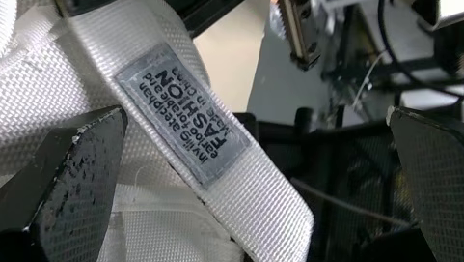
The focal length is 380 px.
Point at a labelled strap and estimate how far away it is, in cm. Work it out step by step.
Position in the image: (196, 139)
Endpoints: (177, 172), (242, 127)
Span in pixels = sqrt((242 - 177)**2 + (172 - 127)**2) = 79 px
Physical span ~ 2.1 cm
Distance from the camera = focal length * physical span / span in pixels = 380 * 2.1 / 79 = 10.1 cm
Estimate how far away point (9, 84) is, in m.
0.088
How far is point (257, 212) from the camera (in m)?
0.100
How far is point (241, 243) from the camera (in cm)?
9.7
